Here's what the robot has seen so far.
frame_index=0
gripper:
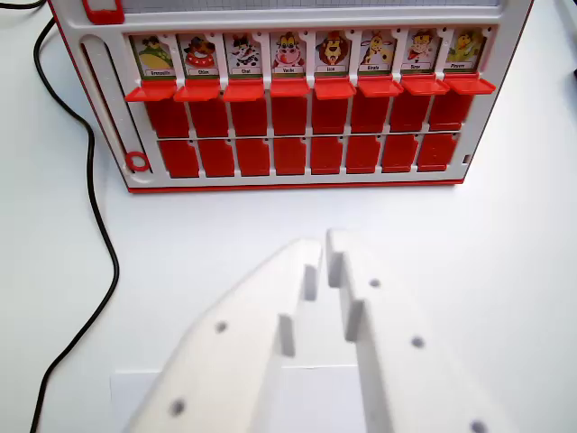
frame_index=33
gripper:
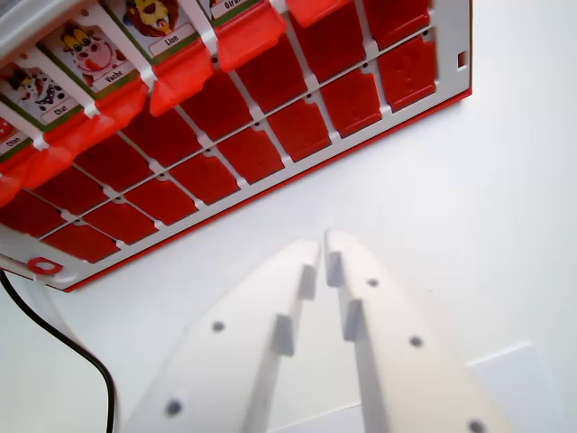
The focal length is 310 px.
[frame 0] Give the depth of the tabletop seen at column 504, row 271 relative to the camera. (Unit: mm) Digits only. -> 270
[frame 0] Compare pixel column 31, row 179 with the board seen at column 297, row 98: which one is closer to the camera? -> board seen at column 297, row 98
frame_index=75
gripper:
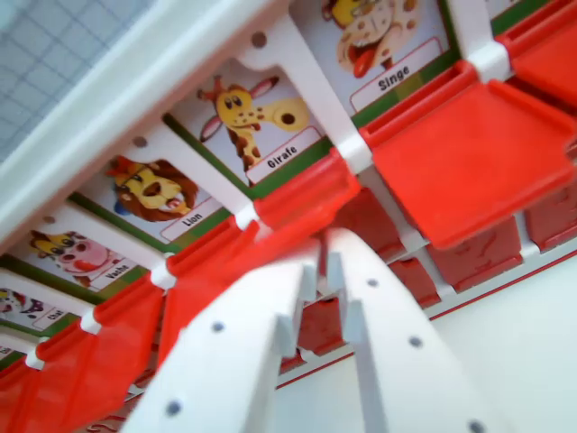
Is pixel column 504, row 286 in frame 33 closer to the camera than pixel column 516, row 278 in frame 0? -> yes
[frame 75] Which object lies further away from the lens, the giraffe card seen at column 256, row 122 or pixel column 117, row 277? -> pixel column 117, row 277
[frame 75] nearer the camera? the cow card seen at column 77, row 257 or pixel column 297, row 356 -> cow card seen at column 77, row 257
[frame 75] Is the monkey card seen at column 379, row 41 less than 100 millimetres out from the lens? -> yes
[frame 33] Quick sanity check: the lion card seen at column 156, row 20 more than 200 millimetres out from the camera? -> no
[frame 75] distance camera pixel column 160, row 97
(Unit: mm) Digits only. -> 56
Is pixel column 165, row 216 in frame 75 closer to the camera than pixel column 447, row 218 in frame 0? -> yes
